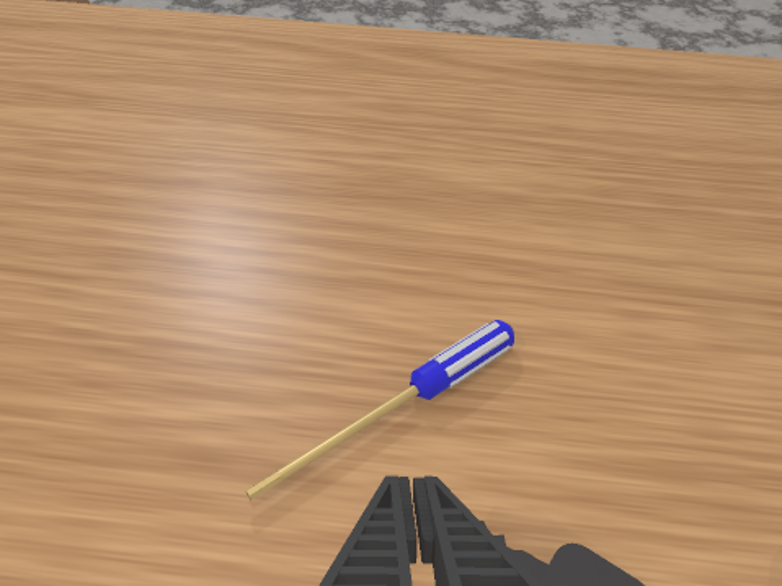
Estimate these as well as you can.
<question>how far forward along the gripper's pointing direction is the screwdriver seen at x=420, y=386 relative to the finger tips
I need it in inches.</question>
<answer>Estimated 2.5 in.</answer>
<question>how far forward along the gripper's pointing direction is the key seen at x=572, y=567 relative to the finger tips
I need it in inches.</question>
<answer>Estimated 1.0 in.</answer>
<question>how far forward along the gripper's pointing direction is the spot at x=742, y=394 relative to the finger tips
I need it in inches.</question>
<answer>Estimated 3.0 in.</answer>
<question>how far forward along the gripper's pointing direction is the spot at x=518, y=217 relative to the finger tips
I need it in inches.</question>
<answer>Estimated 5.6 in.</answer>
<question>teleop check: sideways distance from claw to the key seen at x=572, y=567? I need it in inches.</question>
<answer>About 1.7 in to the right, I think.</answer>
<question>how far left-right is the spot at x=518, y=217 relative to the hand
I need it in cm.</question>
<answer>Probably 5.4 cm to the right.</answer>
